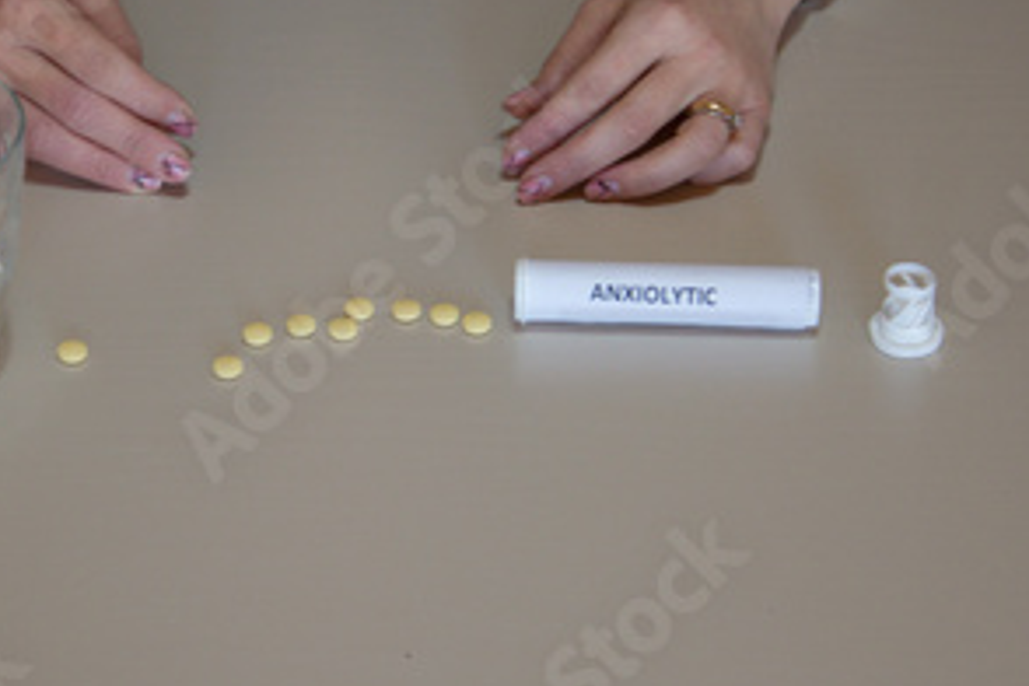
width across the white pill bottle near <666, 295> (inches) ... 0.8
depth of the white pill bottle near <666, 295> (inches) ... 40.6
the white pill bottle near <666, 295> longest dimension (inches) ... 4.3
